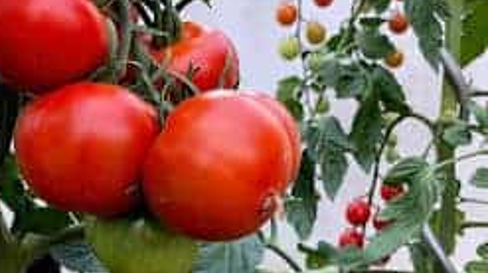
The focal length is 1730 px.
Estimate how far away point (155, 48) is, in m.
0.809
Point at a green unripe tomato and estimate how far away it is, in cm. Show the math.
Location: (141, 250)
Endpoints: (85, 234), (194, 264)
Size in the image = √((194 - 85)² + (264 - 234)²) = 113 px
Physical size ≈ 4.9 cm
Distance from the camera = focal length × physical size / size in the image = 1730 × 4.9 / 113 = 75.0 cm
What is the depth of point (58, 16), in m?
0.737
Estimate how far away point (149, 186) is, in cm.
73.6
